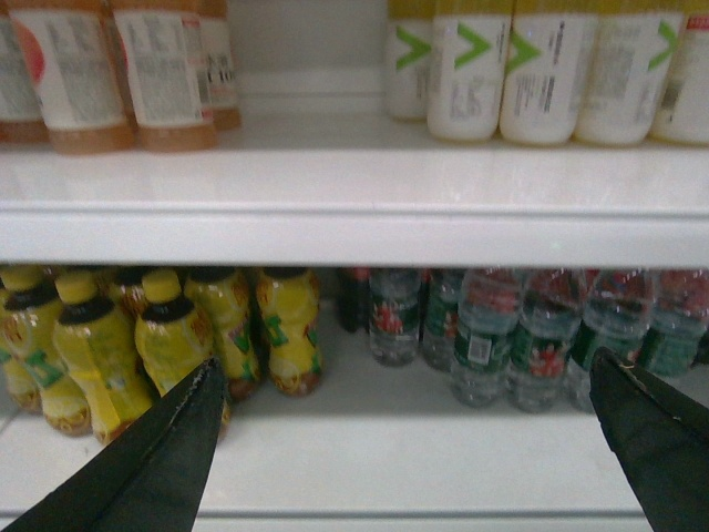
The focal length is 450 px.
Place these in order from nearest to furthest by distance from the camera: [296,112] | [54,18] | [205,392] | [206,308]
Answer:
[205,392], [54,18], [206,308], [296,112]

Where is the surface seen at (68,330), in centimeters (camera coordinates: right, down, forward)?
(-26.1, 4.8, 38.9)

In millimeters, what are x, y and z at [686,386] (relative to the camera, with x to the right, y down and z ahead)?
(399, 136, 549)

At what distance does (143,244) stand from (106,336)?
0.18 metres

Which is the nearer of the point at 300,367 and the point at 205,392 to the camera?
the point at 205,392

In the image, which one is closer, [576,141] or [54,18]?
[54,18]

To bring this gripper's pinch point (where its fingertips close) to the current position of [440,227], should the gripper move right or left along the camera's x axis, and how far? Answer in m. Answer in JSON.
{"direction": "right", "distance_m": 0.035}

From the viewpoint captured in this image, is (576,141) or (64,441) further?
(64,441)

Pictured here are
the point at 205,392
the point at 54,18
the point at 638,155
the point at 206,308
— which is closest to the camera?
the point at 205,392

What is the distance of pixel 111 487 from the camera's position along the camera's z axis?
0.206 ft

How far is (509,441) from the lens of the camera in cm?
48.7

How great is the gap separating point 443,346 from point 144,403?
1.121ft

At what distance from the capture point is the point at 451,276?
504 millimetres

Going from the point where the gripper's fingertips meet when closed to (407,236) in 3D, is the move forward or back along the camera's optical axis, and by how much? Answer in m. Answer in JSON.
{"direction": "forward", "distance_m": 0.160}

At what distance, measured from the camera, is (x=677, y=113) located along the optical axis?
1.264 ft

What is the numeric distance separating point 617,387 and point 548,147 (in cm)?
34.5

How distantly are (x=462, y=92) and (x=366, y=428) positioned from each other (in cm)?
36.2

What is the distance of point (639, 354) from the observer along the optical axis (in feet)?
1.61

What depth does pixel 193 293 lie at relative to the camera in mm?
448

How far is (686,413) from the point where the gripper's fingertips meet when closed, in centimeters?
5.3

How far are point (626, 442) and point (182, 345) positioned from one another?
0.38m

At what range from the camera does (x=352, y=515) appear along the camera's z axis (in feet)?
1.39

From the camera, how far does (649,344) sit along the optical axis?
1.564 feet

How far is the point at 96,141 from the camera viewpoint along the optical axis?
36.5cm

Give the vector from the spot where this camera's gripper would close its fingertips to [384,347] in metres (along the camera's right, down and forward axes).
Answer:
(0.017, 0.068, 0.473)

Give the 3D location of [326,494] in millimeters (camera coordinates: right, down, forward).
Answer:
(-38, 215, 437)

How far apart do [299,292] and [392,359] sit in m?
0.18
